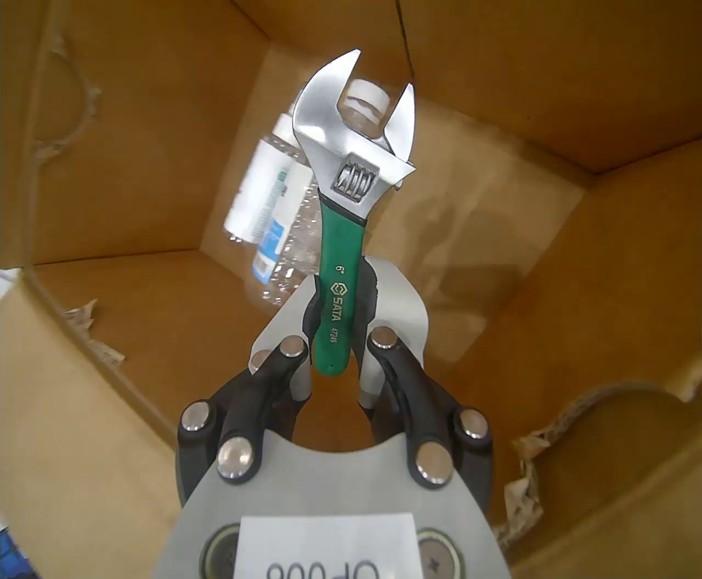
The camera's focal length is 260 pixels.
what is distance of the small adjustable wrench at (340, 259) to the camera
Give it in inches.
4.0
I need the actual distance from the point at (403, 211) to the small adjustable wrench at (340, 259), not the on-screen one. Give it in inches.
4.9
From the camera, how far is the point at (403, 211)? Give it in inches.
8.2
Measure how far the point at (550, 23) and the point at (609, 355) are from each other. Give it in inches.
4.8
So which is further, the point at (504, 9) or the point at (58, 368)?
point at (58, 368)
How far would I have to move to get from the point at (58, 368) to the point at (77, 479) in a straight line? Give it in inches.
2.3
